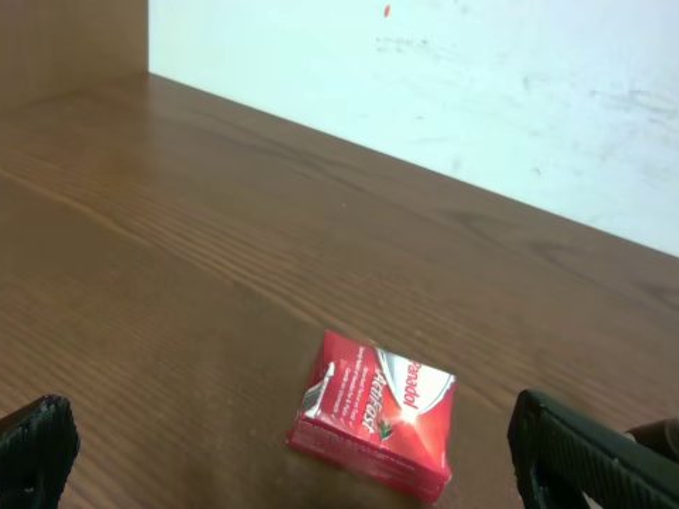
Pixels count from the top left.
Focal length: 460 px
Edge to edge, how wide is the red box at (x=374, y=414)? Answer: The width across the red box at (x=374, y=414) works out to 7.8 centimetres.
